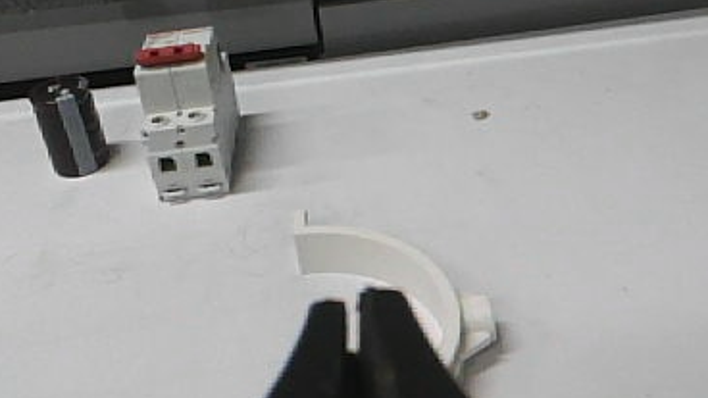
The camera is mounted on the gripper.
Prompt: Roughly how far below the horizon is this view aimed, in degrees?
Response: 35°

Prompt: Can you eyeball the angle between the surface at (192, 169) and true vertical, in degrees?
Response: 0°

